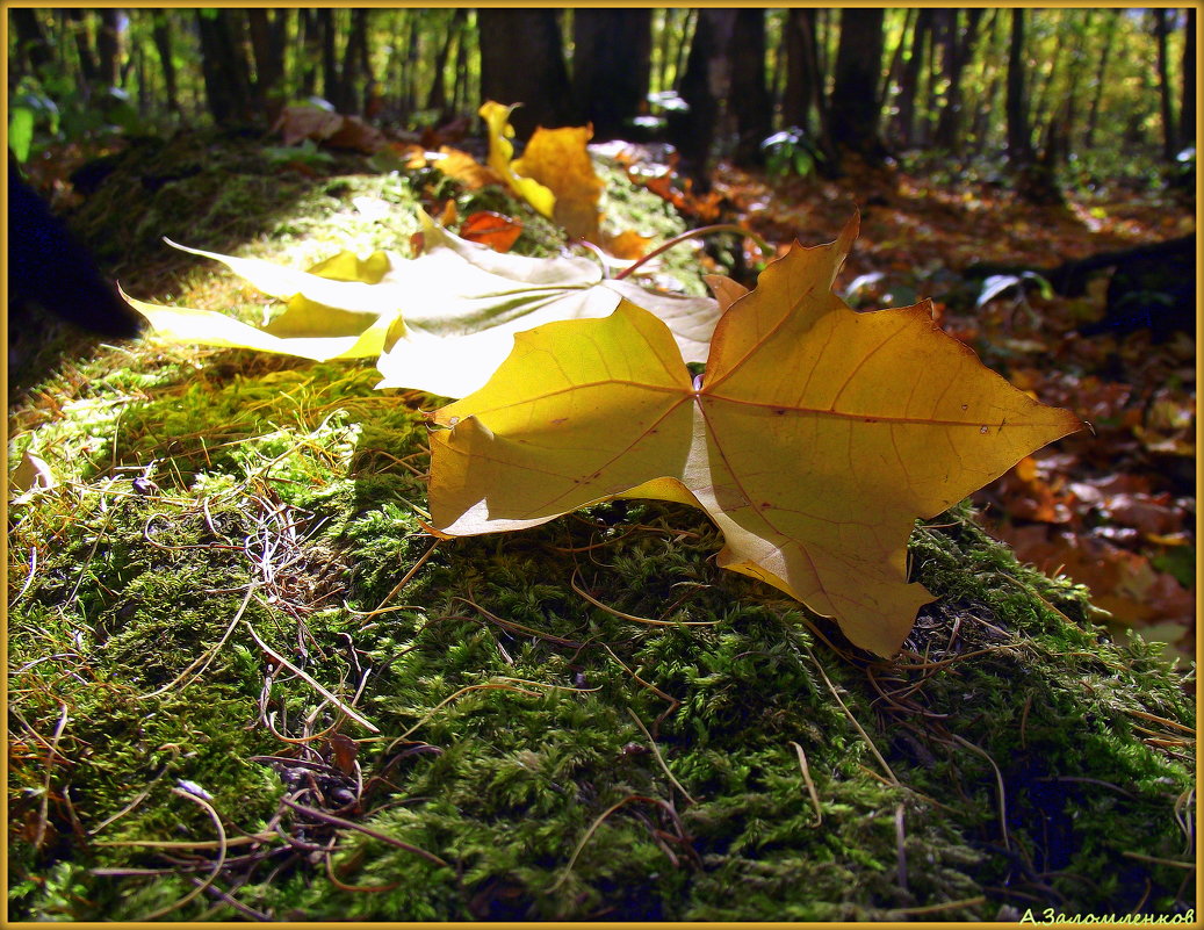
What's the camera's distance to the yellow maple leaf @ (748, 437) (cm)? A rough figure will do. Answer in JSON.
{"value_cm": 19}
